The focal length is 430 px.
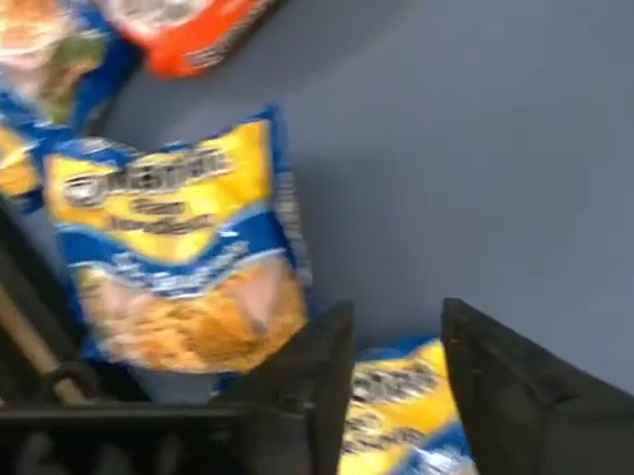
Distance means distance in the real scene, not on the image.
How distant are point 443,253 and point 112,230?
0.145 metres

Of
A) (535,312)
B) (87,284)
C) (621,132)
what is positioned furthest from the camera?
(87,284)

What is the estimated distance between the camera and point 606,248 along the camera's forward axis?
0.167m

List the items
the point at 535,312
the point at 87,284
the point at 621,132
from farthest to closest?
the point at 87,284 > the point at 535,312 > the point at 621,132

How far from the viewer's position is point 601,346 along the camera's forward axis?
0.568 feet

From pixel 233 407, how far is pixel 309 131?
0.564 ft

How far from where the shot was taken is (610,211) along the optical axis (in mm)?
164

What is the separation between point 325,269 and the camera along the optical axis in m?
0.205

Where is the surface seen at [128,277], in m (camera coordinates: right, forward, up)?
(-0.082, 0.197, -0.018)

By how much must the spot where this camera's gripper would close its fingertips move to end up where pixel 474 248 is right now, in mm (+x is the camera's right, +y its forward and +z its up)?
(49, 75, 15)

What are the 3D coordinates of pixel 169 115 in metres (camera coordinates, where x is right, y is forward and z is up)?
(-0.071, 0.216, 0.059)

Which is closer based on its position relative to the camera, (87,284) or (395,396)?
(395,396)

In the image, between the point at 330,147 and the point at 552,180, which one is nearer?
the point at 552,180

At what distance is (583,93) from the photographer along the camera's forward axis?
161 millimetres

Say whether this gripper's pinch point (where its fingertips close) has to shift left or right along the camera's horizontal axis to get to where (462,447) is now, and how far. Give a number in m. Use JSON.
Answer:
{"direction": "right", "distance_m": 0.040}

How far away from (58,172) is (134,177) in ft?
0.126

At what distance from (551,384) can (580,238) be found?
0.135 m

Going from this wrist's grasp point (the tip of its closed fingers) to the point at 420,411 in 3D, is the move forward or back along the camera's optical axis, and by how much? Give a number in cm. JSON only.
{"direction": "forward", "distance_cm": 6.6}

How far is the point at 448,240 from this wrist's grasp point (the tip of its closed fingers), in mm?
89

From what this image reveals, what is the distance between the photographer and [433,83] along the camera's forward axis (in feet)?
0.582

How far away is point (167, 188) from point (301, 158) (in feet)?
0.195

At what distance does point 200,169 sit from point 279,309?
65mm

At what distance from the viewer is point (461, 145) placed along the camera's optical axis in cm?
17.8

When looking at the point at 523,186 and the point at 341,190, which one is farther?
the point at 341,190

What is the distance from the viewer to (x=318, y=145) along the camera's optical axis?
19.6 centimetres

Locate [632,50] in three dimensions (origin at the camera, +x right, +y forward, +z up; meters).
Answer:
(0.122, 0.154, 0.073)

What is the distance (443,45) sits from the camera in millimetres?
174
